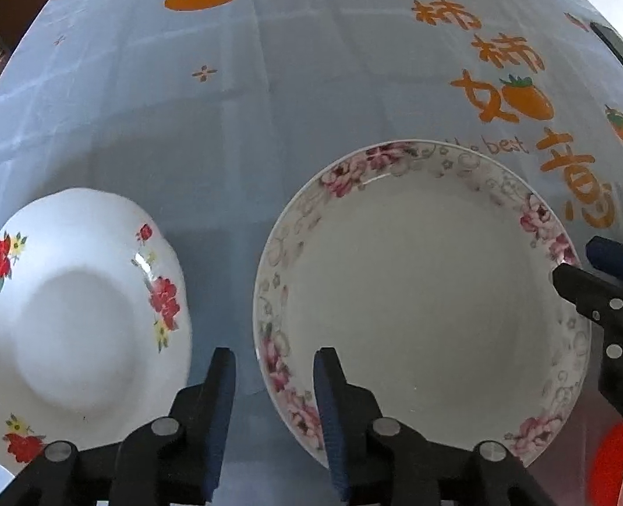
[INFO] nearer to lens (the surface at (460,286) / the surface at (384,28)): surface at (460,286)
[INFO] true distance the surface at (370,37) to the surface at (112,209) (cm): 25
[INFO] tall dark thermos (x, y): Not in view.
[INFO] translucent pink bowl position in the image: Not in frame.
